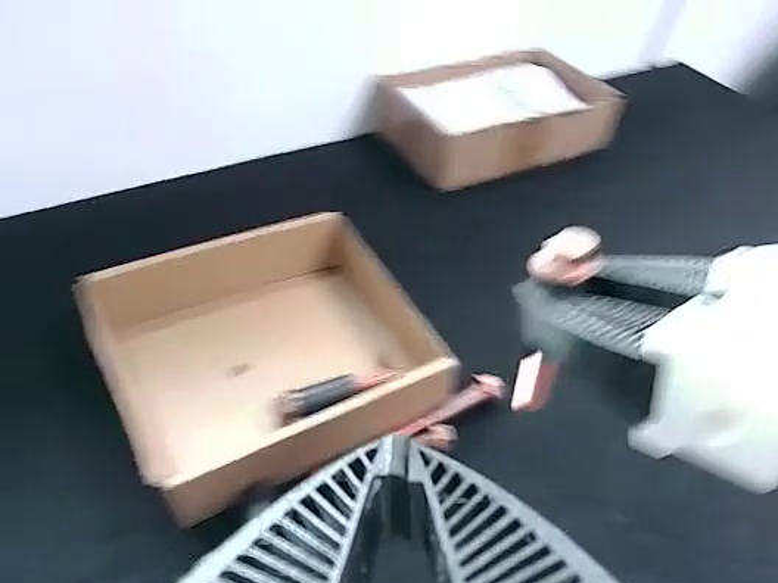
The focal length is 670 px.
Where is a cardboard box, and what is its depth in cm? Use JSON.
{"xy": [204, 330], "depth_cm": 39.5}
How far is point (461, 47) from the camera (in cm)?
58.8
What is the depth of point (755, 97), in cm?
95.0
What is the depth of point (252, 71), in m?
0.49
